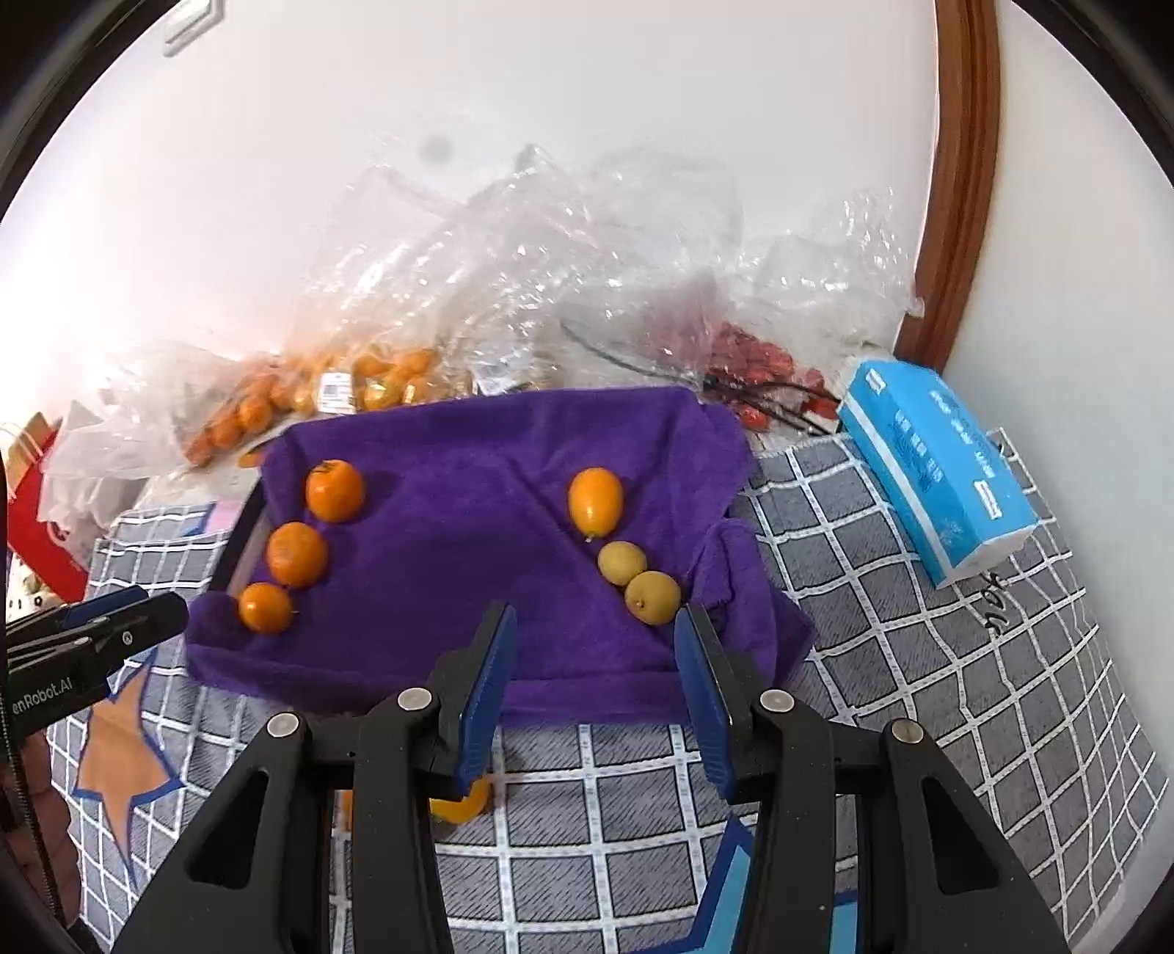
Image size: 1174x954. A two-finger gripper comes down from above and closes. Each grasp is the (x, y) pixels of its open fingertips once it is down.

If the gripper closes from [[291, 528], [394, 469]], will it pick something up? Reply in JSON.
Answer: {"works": true}

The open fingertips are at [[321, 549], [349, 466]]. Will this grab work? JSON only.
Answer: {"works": false, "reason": "blocked"}

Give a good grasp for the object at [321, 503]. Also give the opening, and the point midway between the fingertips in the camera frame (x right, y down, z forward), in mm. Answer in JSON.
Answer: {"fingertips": [[307, 508], [382, 497]], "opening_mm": 64, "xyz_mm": [-176, 2, 278]}

